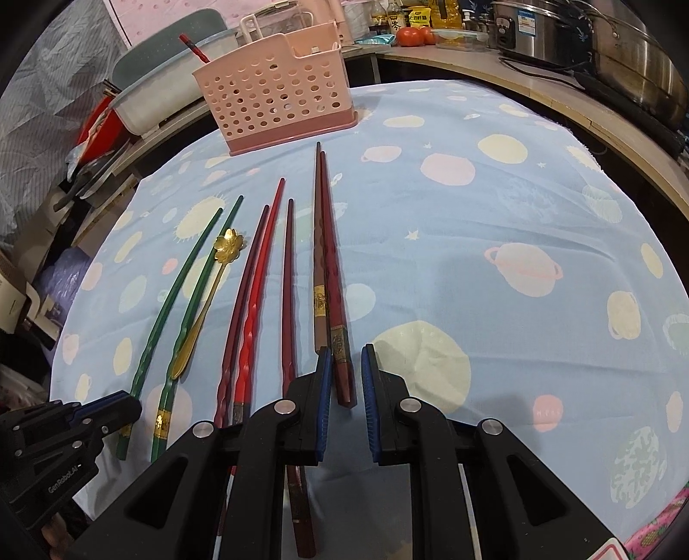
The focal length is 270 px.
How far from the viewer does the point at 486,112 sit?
0.263 m

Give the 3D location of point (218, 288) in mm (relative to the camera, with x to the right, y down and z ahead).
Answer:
(-93, -1, 178)

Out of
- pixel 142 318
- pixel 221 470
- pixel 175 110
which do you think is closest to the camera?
pixel 221 470

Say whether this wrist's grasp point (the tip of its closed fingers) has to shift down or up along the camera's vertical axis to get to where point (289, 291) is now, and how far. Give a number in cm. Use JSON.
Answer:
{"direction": "up", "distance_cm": 3.5}

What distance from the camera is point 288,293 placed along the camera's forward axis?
157 mm

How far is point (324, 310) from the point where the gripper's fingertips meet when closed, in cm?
3.1

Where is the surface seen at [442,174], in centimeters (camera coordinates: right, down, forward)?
(7.9, -9.5, 19.7)

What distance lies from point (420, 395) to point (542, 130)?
0.352 metres

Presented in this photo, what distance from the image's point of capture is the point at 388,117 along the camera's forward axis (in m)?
0.284

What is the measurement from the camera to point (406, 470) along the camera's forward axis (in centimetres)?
9.3

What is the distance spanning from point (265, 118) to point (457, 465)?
1.207ft

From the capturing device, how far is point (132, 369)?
0.505ft

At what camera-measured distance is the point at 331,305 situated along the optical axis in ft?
0.474

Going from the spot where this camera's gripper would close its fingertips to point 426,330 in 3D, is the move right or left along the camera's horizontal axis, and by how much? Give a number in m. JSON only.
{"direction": "right", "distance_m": 0.039}

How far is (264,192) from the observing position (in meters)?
0.235

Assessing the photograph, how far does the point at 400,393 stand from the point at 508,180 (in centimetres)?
19.5

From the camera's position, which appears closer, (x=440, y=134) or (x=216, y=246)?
(x=216, y=246)

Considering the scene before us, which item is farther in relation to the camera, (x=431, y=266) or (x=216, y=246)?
(x=216, y=246)

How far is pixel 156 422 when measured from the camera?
4.80 inches

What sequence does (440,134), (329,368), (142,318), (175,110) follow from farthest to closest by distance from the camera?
(175,110), (440,134), (142,318), (329,368)

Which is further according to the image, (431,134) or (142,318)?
(431,134)

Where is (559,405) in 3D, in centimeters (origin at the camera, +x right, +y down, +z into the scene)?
(10.2, 5.6, 8.9)

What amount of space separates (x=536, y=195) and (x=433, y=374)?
0.554 feet

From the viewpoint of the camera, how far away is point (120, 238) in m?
0.289

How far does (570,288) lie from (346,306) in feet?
0.454

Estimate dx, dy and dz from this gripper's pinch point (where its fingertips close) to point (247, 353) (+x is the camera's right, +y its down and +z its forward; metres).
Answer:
(-0.056, -0.001, 0.010)

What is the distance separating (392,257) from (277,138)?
256mm
